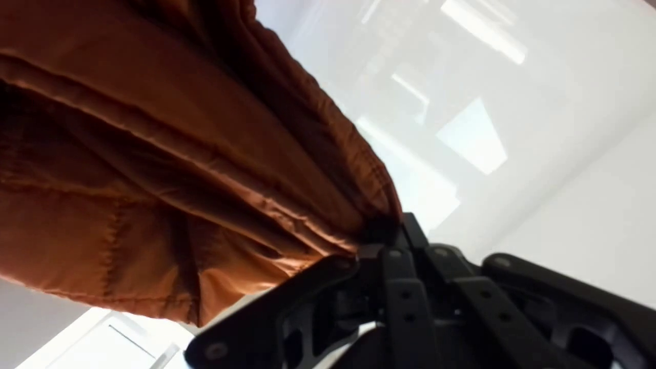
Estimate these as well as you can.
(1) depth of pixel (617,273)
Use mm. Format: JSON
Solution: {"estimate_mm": 988}
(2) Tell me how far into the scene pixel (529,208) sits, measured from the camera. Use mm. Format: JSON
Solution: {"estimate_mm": 989}
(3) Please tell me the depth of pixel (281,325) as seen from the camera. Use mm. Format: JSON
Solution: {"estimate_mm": 94}
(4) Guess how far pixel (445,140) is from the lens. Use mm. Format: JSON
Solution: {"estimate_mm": 967}
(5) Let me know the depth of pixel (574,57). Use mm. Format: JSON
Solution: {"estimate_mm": 771}
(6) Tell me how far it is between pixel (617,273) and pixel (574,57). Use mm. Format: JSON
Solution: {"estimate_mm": 597}
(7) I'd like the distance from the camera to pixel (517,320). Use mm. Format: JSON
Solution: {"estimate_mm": 87}
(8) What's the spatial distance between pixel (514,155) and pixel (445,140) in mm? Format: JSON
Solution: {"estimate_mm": 168}
